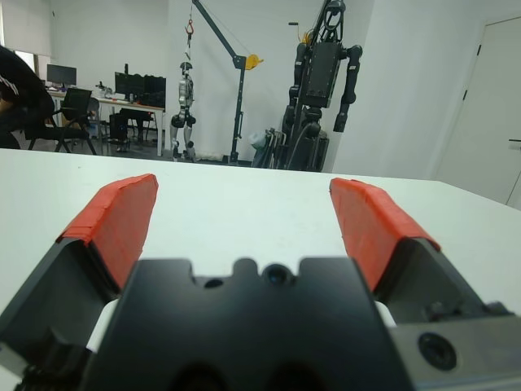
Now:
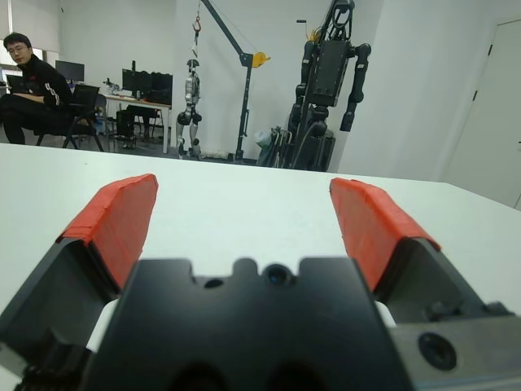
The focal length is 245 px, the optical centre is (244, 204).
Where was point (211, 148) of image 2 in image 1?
[205, 150]
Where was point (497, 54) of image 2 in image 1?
[487, 54]
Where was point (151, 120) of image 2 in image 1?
[145, 123]
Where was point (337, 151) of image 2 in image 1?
[331, 151]
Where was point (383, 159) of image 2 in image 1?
[376, 159]
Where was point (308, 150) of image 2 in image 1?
[303, 151]
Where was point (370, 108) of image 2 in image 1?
[363, 110]
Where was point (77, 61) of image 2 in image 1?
[69, 65]
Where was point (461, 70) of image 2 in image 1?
[451, 70]
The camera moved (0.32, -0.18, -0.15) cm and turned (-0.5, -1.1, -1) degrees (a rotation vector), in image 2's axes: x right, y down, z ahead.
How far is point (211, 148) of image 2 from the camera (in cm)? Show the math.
In image 1: (205, 150)
Lens distortion: small
Corrected for the turn = (205, 150) rotated by (0.5, 1.1, 1) degrees = (211, 147)
Shift in y = 147 - 148 = -1 px, too small to triangulate
Depth: about 361.6 cm
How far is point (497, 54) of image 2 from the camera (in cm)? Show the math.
In image 1: (487, 54)
Lens distortion: too large to triangulate
Depth: about 265.8 cm
